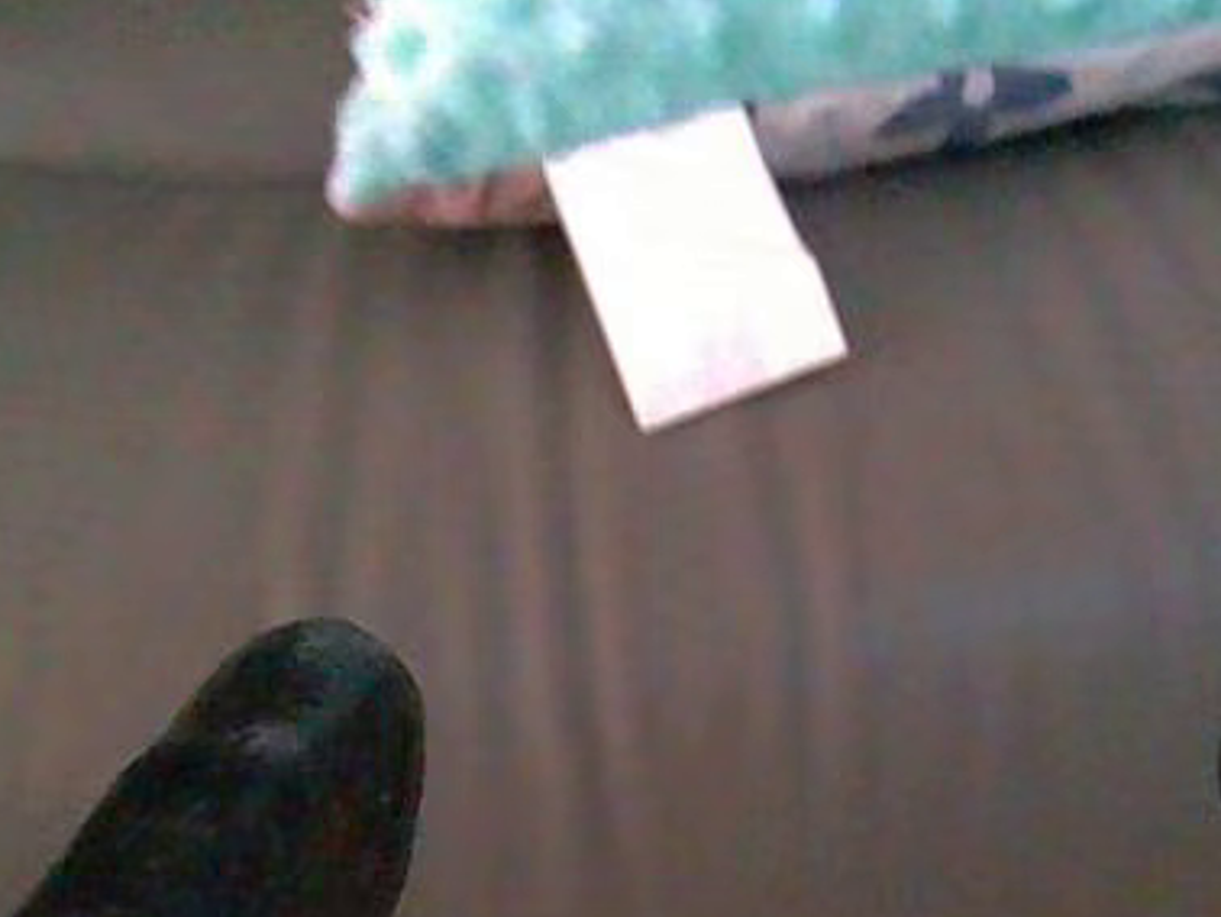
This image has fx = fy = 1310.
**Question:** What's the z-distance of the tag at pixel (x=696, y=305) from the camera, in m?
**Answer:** 0.281

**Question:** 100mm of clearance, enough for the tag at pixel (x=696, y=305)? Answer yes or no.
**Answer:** Yes.

